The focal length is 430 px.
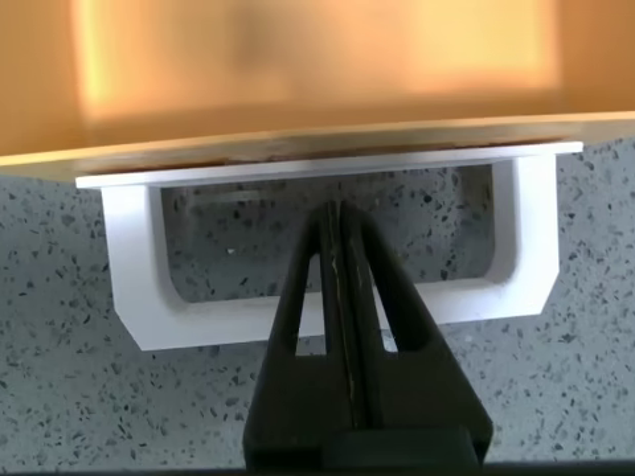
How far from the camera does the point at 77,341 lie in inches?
6.38

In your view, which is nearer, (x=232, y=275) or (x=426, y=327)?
(x=426, y=327)

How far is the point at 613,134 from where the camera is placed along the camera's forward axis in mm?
131

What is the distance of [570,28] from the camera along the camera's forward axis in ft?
0.537

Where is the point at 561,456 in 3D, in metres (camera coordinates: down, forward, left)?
(0.092, 0.181, -0.102)

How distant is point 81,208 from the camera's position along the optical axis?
0.161 meters

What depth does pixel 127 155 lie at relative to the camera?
0.100 m

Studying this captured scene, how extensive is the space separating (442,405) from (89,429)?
15.1 centimetres

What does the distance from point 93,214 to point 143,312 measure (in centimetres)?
5.5

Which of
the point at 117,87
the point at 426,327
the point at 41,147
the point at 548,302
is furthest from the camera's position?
the point at 548,302

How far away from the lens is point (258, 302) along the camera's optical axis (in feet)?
0.470

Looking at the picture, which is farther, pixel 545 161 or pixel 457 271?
pixel 457 271

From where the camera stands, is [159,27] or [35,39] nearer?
[35,39]

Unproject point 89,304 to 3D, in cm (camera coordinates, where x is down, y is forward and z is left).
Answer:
(2.6, 16.2, 8.9)

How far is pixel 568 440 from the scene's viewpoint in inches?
7.15

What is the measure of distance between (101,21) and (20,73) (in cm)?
5.3

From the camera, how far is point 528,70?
173 mm

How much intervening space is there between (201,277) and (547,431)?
0.156m

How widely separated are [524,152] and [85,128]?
152 mm

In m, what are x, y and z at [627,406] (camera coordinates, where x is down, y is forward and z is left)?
(0.071, 0.184, -0.131)

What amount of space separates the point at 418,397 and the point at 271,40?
143mm

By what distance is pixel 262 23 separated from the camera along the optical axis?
0.164m

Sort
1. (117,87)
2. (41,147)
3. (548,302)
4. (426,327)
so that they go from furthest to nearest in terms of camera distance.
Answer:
(548,302) > (117,87) > (41,147) > (426,327)
